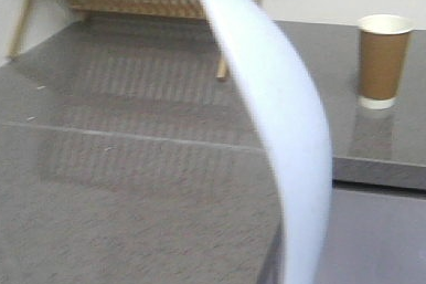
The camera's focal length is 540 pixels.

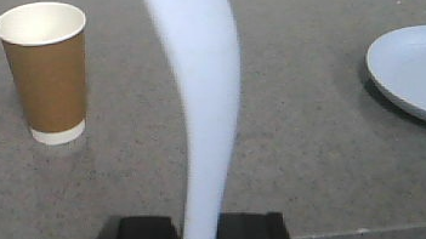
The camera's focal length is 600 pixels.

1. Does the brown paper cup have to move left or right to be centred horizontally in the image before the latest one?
Left
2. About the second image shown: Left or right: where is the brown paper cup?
Left
